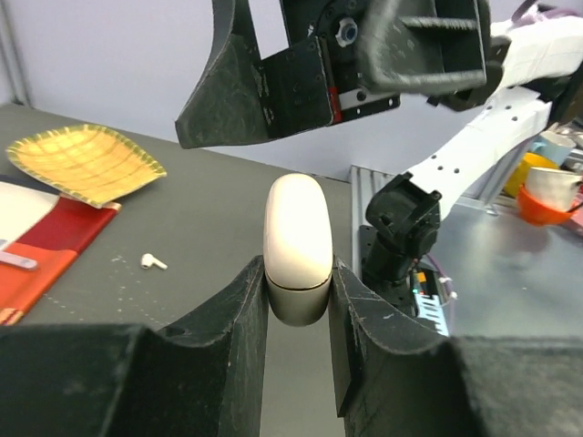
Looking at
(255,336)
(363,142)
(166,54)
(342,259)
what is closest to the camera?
(255,336)

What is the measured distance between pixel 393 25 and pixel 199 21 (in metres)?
0.619

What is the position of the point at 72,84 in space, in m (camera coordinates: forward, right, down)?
(0.726, -0.462, -0.279)

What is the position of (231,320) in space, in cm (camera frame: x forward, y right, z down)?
(8.2, -1.5, 2.4)

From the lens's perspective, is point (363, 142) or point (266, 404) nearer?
point (266, 404)

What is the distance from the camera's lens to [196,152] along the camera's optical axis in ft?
2.289

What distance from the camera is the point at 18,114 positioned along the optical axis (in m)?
0.680

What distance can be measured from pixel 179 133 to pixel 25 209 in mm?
448

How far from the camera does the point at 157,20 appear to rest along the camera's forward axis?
0.633m

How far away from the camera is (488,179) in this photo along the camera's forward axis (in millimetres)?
742

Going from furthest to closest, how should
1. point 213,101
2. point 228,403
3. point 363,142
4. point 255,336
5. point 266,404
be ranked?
point 363,142 → point 266,404 → point 213,101 → point 255,336 → point 228,403

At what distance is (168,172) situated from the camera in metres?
0.624

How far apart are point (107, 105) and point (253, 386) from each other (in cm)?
80.6

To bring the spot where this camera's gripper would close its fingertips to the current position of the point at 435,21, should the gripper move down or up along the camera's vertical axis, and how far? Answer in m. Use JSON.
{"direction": "up", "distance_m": 0.095}

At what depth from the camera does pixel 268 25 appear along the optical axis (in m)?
0.608

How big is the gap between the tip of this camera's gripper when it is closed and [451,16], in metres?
0.124

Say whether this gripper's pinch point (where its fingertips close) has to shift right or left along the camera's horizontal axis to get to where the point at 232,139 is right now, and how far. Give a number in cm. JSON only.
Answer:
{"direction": "left", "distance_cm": 3.5}

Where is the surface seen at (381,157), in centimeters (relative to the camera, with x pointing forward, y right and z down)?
(76.1, 18.2, -13.1)

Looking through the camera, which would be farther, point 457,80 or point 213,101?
point 213,101

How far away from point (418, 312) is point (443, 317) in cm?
3.8

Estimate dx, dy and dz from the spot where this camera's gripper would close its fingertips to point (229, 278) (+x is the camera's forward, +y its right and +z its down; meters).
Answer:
(0.318, -0.089, 0.058)

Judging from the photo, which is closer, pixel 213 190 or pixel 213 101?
pixel 213 101

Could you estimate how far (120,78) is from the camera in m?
0.705

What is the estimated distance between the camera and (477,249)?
62.9 centimetres

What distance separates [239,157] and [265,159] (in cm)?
5.7

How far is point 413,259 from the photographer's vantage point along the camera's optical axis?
453 millimetres

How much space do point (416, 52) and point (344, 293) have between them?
0.094 m
